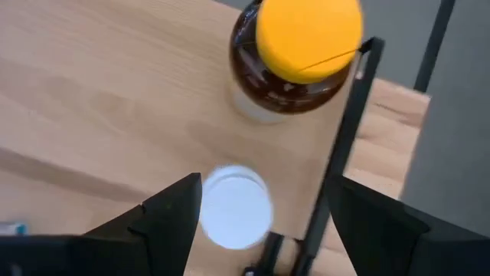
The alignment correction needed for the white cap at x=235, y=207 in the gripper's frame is 2 cm left and 4 cm down.
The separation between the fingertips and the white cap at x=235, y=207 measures 5 cm.
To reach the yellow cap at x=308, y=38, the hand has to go right.
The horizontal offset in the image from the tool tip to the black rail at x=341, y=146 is 7 cm right.
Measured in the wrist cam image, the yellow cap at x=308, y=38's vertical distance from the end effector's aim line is 6 cm up.
